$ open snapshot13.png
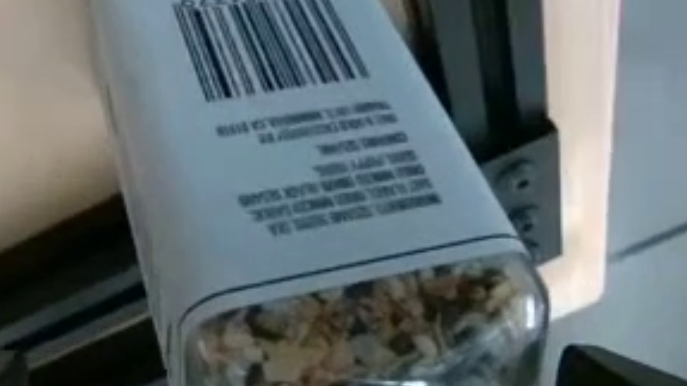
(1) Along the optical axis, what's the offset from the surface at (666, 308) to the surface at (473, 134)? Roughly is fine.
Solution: About -280 centimetres
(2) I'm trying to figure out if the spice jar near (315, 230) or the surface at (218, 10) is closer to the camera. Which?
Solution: The spice jar near (315, 230)
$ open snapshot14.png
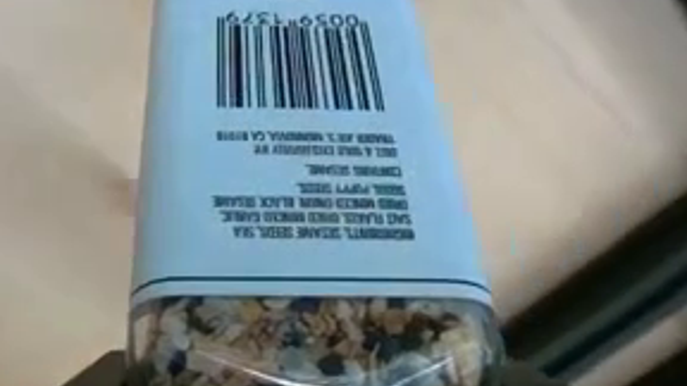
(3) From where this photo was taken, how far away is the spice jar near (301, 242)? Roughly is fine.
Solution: About 9 centimetres
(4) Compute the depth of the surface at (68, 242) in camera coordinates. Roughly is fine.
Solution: About 23 centimetres
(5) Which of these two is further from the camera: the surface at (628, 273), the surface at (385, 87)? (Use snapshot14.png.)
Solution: The surface at (628, 273)
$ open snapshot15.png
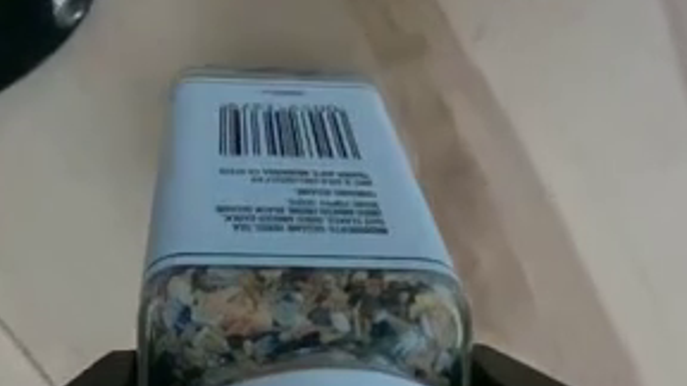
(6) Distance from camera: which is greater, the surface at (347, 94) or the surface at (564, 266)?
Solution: The surface at (564, 266)
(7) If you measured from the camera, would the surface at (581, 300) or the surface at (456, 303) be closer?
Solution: The surface at (456, 303)
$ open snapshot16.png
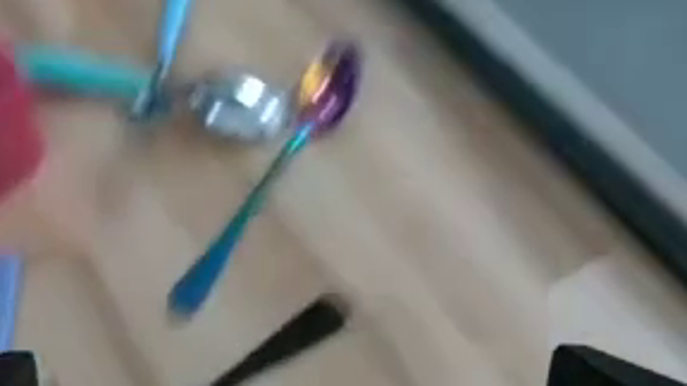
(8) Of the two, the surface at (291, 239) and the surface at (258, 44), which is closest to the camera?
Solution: The surface at (291, 239)
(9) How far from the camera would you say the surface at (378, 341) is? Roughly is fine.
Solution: About 37 centimetres
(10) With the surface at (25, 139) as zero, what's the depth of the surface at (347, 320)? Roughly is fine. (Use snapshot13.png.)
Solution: About -6 centimetres
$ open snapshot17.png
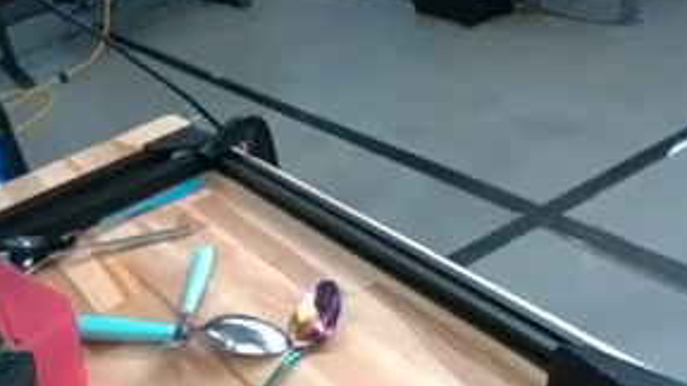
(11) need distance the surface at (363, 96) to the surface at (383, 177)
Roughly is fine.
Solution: About 73 centimetres
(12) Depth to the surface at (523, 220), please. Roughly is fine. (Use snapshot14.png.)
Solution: About 25 centimetres
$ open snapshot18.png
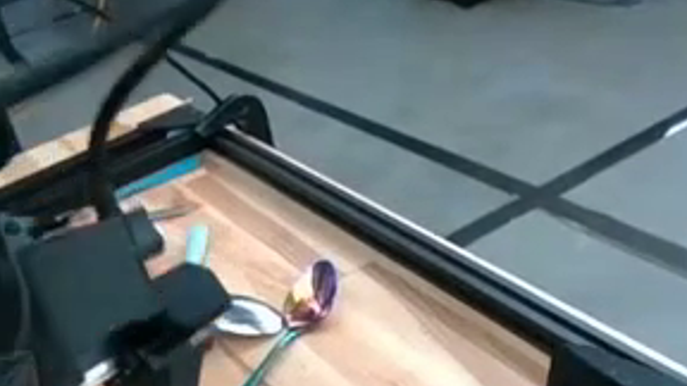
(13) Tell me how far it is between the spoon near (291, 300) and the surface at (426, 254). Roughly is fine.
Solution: About 10 centimetres
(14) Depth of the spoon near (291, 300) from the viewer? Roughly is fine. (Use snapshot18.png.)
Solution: About 52 centimetres
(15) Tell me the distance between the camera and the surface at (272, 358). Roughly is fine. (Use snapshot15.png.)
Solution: About 9 centimetres
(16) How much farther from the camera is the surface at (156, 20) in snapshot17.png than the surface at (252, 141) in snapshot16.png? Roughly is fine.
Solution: 444 centimetres
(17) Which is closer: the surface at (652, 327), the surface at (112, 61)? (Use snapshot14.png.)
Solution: The surface at (112, 61)
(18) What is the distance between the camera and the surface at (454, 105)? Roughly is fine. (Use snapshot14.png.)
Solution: About 23 centimetres
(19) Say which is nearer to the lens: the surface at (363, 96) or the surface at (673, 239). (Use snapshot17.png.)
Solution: The surface at (673, 239)
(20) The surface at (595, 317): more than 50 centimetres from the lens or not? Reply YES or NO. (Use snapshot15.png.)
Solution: NO
